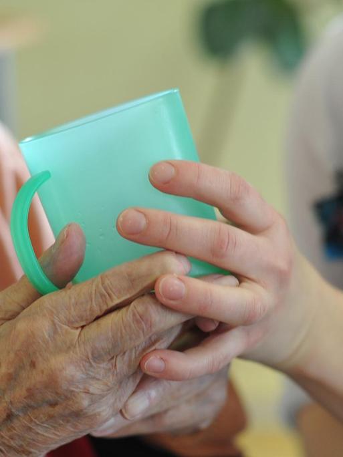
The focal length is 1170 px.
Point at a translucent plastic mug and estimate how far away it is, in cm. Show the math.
Position in the image: (105, 182)
Edge pixels: (19, 258), (183, 109)
Apparent size = sqrt((183 - 19)^2 + (258 - 109)^2) = 222 px
Actual size ≈ 11.0 cm
Depth = focal length * actual size / apparent size = 1170 * 11.0 / 222 = 58.0 cm
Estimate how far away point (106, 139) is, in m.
0.569
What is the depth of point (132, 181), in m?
0.578
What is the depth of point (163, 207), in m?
0.592
